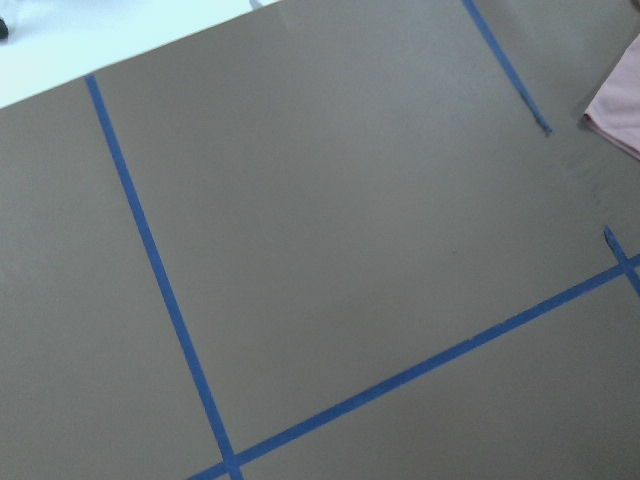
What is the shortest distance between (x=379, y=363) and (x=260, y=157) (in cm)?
22.8

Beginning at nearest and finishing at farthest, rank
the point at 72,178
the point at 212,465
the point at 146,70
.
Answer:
1. the point at 212,465
2. the point at 72,178
3. the point at 146,70

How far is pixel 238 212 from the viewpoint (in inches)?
17.67

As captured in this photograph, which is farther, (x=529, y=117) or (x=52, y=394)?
(x=529, y=117)

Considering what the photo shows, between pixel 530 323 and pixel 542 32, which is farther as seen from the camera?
pixel 542 32

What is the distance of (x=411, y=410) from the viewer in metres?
0.407

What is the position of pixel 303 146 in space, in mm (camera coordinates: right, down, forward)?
(-17, -97, 467)

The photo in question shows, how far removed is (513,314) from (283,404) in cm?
22.4

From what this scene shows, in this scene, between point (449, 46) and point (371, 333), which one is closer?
point (371, 333)

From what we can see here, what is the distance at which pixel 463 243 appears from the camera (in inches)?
17.50

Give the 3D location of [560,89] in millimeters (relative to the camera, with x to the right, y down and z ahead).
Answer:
(252, -161, 488)

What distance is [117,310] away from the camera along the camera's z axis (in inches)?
16.70

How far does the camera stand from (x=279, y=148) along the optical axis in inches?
18.35

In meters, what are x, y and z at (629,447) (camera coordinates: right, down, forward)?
(0.268, 0.178, 0.401)

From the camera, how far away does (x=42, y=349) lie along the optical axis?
41.5cm

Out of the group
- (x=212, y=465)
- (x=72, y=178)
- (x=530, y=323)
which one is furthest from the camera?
(x=72, y=178)

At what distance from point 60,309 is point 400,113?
37.7cm

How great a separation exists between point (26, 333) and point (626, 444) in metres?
0.540

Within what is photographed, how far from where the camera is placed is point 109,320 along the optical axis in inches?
16.61

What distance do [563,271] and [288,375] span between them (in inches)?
10.81

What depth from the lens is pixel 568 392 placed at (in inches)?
16.21

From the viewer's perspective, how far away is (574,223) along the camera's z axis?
1.481 ft

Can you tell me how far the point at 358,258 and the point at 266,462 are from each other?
0.196 metres
